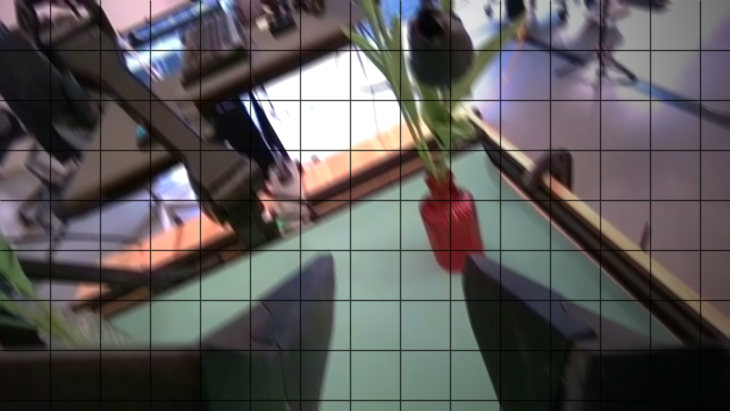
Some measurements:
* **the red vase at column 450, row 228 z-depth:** 387 mm.
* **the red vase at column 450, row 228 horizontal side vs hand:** Right.
